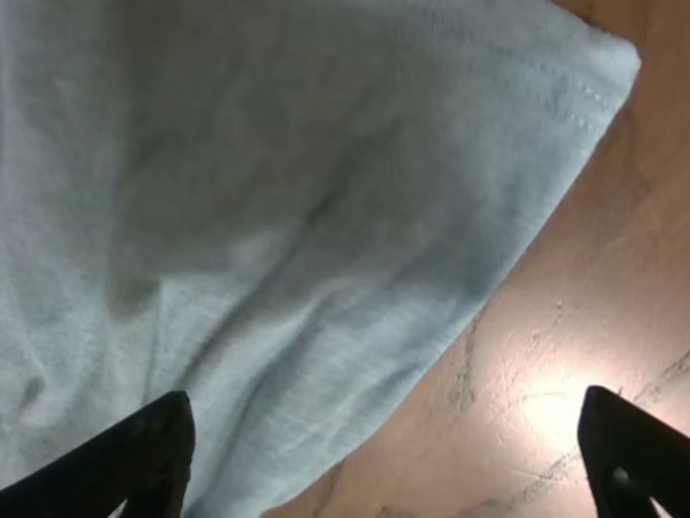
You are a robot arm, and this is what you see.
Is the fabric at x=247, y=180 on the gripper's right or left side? Left
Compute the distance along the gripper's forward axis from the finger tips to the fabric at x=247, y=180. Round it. Approx. 2 inches
